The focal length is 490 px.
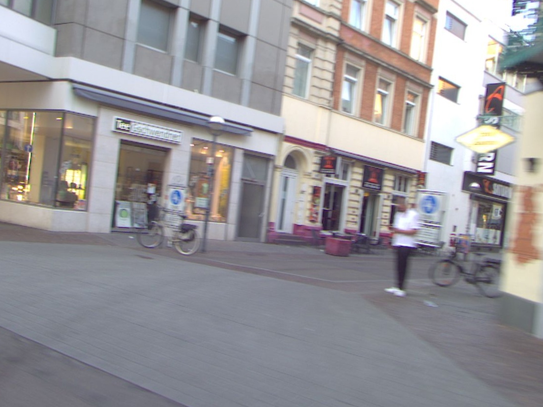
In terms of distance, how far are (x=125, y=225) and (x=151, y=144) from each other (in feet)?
8.53

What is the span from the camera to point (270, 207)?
62.4 ft

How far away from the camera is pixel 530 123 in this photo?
7717 mm

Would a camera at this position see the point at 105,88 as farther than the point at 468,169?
No

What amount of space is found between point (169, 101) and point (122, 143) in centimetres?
199

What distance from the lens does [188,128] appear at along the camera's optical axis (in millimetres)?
16183

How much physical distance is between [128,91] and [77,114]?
167 cm

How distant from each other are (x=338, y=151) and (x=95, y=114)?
10.8 metres

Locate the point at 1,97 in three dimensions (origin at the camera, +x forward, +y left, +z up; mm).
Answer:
(14914, 8266, 3110)

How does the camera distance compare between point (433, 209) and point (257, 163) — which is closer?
point (433, 209)

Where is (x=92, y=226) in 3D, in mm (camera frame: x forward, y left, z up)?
(14300, 5296, -657)

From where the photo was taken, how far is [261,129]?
18.2 m

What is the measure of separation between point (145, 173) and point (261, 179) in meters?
5.53

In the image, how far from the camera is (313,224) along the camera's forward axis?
20.5 meters

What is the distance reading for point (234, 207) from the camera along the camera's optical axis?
58.4ft

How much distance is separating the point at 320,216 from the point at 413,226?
11.8m

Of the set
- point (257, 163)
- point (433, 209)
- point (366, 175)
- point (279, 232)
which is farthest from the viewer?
point (366, 175)

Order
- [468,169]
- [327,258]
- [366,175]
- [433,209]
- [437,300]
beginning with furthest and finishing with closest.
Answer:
[468,169] > [366,175] > [327,258] > [433,209] > [437,300]

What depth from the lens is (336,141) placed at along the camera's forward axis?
21.3 meters

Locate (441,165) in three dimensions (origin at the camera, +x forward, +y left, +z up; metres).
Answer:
(27.26, -9.54, 2.05)

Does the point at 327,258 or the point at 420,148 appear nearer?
the point at 327,258

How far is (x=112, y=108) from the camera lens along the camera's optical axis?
47.8 ft

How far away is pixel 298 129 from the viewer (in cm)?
1964
